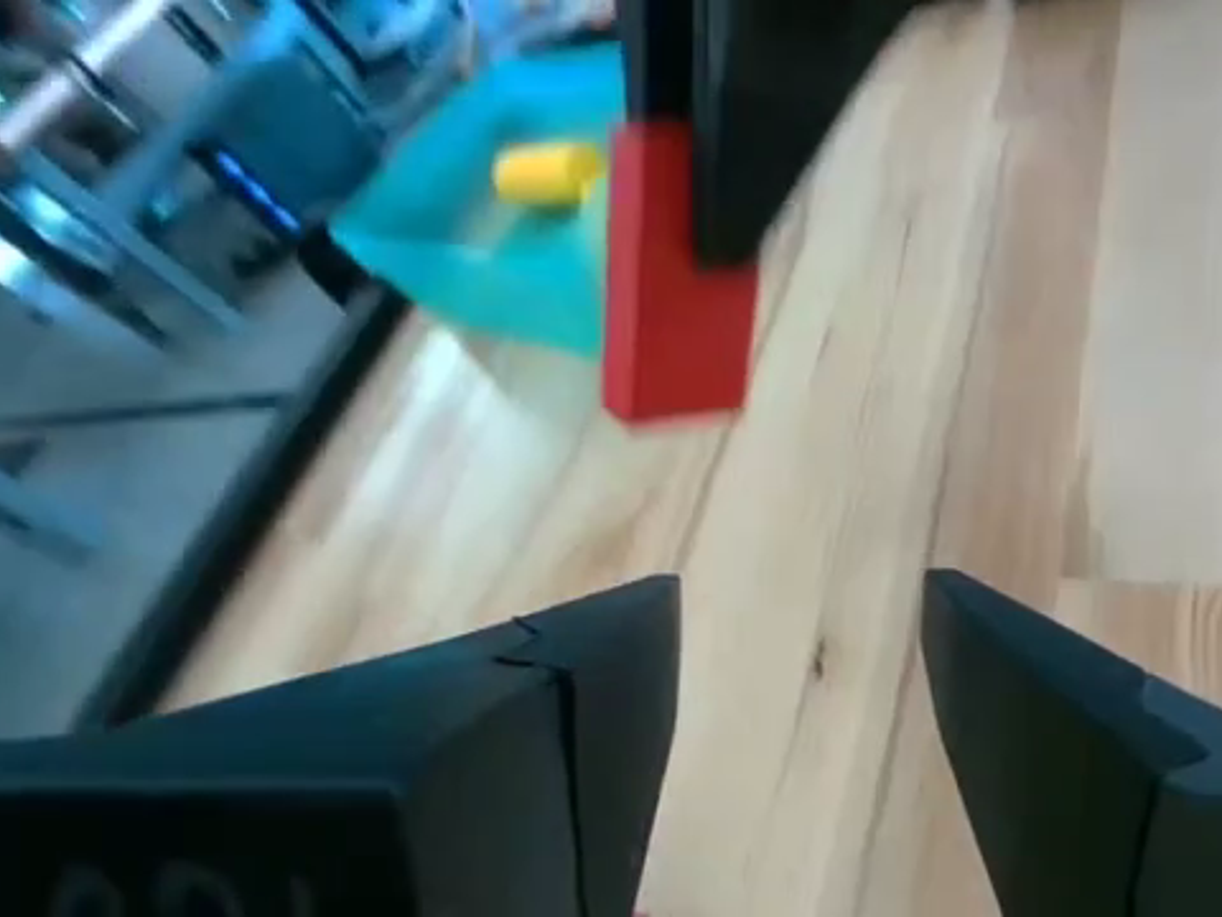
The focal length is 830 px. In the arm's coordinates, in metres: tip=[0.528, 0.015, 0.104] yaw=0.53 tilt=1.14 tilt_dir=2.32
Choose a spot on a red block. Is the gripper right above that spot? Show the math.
Red block: pixel (681, 306)
Going straight down, the gripper lands at: (980, 848)
Offset right in the image ~ -0.021 m
Offset up in the image ~ 0.081 m
Image right, in the arm's axes = (cos(yaw), sin(yaw)) = (cos(0.53), sin(0.53)) = (0.863, 0.506)
Image up, in the arm's axes = (-sin(yaw), cos(yaw)) = (-0.506, 0.863)
Move = offset right * image right + offset up * image up = -0.021 * (0.863, 0.506) + 0.081 * (-0.506, 0.863) = (-0.059, 0.059) m
New position = tip + move = (0.528, 0.015) + (-0.059, 0.059) = (0.469, 0.074) m
Distance to move = sqrt((-0.059)**2 + 0.059**2) = 0.083 m
Lined up (within 0.02 m)? 0.083 >= 0.02, so no
